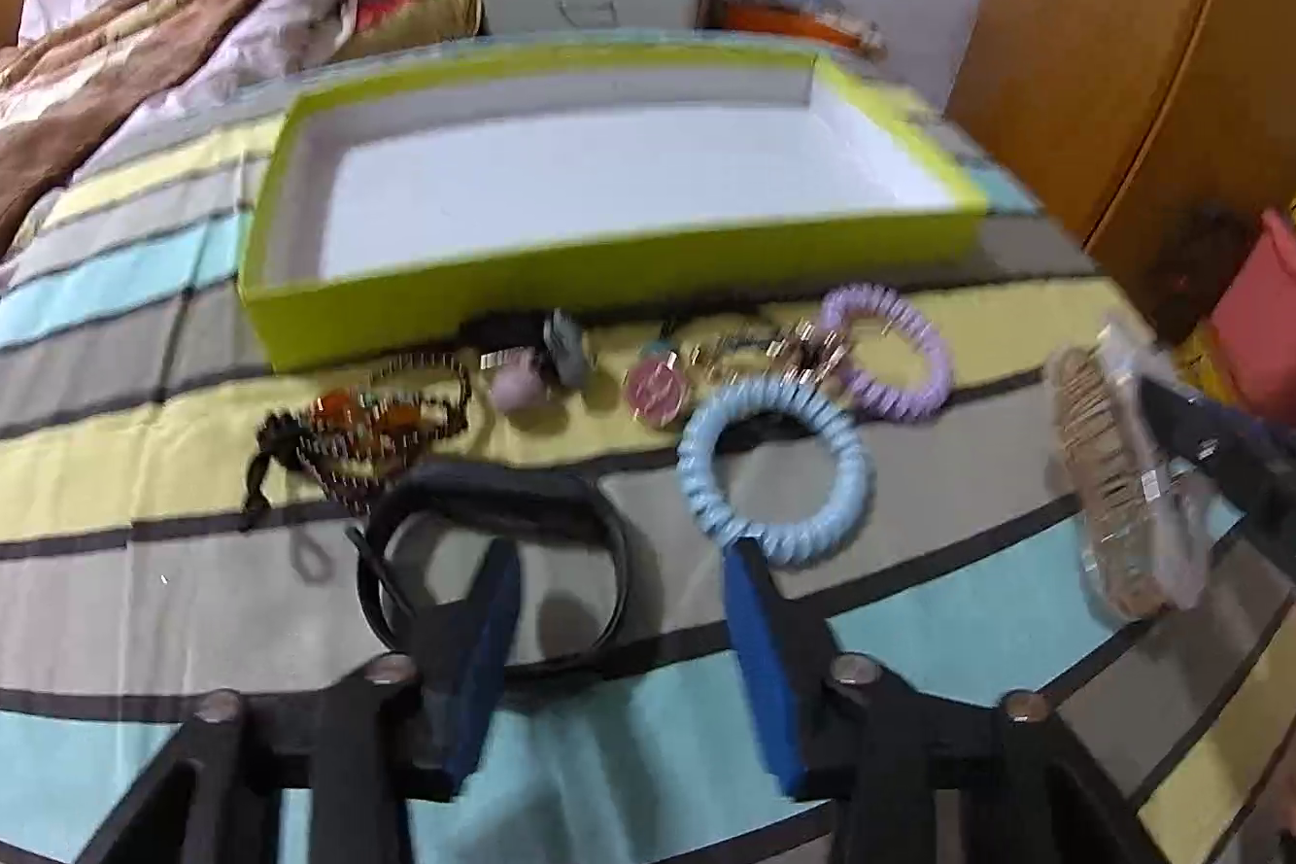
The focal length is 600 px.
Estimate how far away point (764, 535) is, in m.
0.143
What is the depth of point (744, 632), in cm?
9.9
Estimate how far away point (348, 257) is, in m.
0.201
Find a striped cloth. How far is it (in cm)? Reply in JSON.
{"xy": [620, 844], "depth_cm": 10.2}
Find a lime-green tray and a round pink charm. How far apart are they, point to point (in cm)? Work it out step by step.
Lime-green tray: at (582, 177), depth ≈ 23.9 cm
Round pink charm: at (658, 387), depth ≈ 16.6 cm
Gap across the image ≈ 9.4 cm
Depth gap = 23.9 − 16.6 = 7.3 cm
Distance = √(gap across the image² + depth gap²) = √(9.4² + 7.3²) = 11.9 cm
